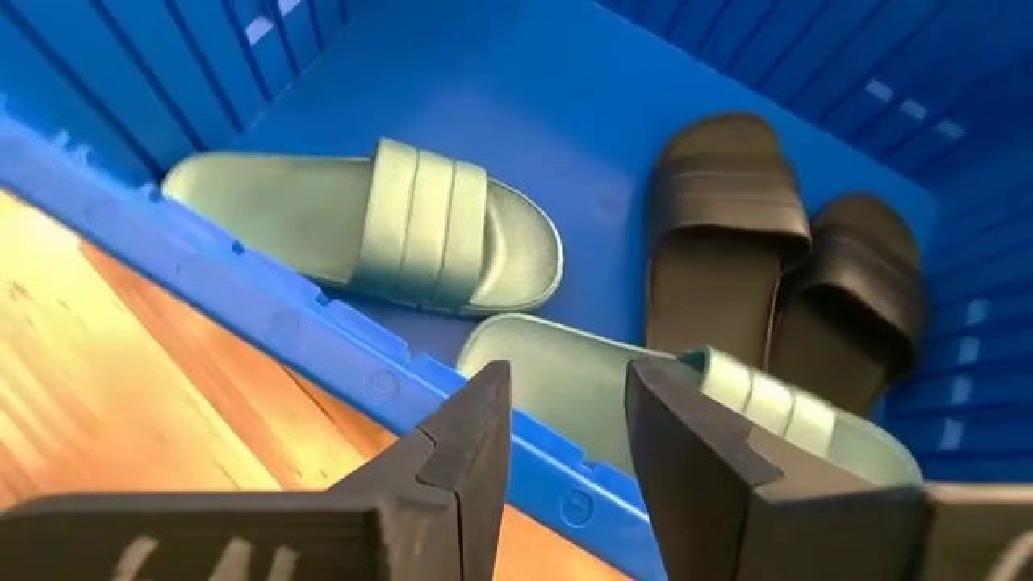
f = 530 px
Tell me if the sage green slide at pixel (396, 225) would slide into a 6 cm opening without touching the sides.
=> no
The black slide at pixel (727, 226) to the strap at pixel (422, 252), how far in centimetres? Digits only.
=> 20.0
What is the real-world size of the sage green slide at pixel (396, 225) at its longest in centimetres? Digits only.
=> 24.8
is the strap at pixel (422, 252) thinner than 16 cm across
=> yes
